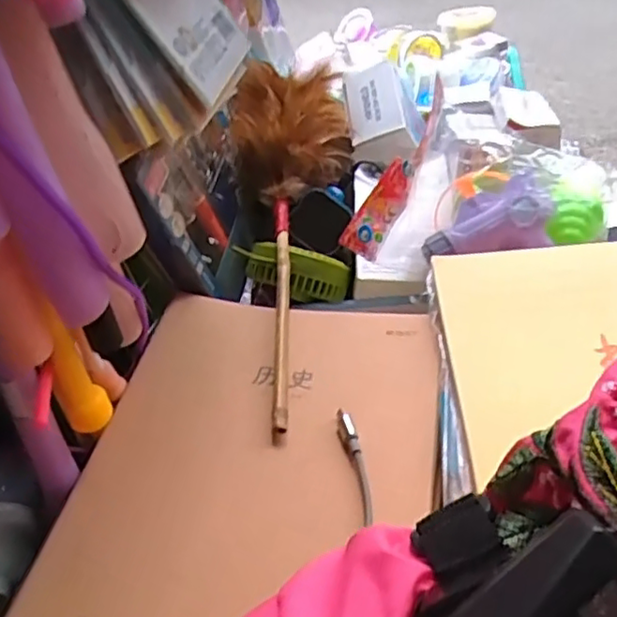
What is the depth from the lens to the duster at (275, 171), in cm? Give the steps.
Edge pixels: (237, 86), (285, 434)
Actual size across the view ≈ 26.5 cm
Size in the image = √((285 − 237)² + (434 − 86)²) = 351 px
Focal length ≈ 640 px
Depth = focal length × actual size / size in the image = 640 × 26.5 / 351 = 48.3 cm
